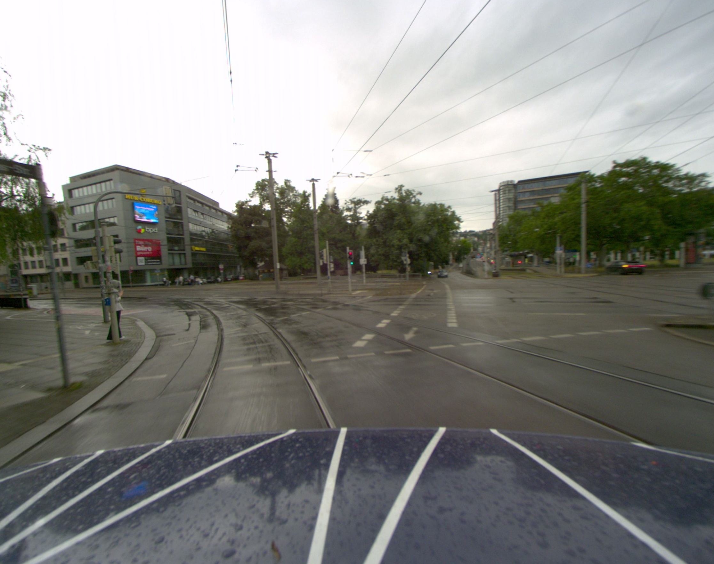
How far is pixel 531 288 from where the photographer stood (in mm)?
20944

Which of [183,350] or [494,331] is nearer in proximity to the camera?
[183,350]

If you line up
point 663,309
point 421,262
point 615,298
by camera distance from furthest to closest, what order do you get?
point 421,262 > point 615,298 > point 663,309

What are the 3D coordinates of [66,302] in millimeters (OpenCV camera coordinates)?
(-27151, 1861, 25933)

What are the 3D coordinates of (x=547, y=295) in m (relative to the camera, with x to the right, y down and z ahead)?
(10.19, 0.76, 16.17)

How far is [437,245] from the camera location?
46011mm

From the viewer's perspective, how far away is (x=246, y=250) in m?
49.7

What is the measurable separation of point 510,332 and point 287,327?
6554 millimetres

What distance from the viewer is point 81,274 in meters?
55.3

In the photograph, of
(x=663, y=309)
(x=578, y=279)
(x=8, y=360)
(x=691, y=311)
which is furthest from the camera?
(x=578, y=279)

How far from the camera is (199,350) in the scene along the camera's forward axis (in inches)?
276

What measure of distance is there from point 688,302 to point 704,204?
35.5 m

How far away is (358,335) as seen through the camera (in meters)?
7.98

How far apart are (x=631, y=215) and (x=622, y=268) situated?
29.0 ft

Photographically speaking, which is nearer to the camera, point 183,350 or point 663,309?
point 183,350

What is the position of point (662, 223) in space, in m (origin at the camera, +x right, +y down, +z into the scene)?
(34.33, -6.54, 34.53)

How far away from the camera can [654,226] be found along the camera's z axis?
3471 cm

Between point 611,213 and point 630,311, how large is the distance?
38.1 m

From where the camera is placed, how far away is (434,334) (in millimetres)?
7738

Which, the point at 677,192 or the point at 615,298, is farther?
the point at 677,192

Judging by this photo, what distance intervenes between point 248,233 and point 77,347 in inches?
1622

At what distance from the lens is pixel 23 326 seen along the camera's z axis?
1230 cm

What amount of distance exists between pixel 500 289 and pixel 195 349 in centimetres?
1962
